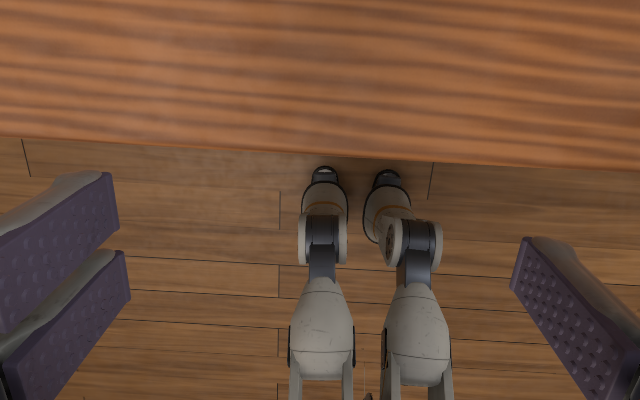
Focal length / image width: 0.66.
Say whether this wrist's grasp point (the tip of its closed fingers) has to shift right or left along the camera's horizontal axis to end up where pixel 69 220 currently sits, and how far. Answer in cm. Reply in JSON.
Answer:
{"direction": "left", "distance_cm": 6.0}

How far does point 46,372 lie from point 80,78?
0.298m

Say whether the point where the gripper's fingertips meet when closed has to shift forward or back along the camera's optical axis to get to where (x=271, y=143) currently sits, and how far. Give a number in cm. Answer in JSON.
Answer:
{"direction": "forward", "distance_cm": 21.9}

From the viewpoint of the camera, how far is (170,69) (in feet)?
1.081

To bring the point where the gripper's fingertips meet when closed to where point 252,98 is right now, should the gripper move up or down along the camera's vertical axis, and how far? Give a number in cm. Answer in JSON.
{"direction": "up", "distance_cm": 9.5}

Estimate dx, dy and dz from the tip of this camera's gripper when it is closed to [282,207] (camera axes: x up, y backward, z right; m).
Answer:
(-0.006, -1.072, -0.105)

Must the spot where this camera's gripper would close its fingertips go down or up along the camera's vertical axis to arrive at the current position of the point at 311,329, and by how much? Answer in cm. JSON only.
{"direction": "down", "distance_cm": 18.3}

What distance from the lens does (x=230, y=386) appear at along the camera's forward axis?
1.488 metres

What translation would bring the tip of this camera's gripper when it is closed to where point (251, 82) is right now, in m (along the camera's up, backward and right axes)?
(0.106, -0.200, -0.053)

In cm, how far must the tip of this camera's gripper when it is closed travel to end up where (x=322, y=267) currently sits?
61.1

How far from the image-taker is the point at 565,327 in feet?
0.342

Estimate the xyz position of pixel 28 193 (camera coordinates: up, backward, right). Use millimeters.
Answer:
(18, -1208, -823)

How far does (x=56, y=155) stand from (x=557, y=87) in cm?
122.3

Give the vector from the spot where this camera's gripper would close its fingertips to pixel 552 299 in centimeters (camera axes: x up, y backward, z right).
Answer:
(-1.0, 2.1, 6.1)

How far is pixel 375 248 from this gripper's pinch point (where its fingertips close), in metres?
1.136

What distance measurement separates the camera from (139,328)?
1395 millimetres

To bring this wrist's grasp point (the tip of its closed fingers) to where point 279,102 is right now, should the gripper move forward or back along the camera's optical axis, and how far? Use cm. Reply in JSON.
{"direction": "forward", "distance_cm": 20.5}

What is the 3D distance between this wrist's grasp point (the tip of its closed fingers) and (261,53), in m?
0.233

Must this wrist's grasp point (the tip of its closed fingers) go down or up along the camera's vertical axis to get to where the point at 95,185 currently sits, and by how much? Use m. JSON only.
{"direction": "up", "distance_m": 0.019}

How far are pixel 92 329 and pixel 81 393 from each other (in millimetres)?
1736
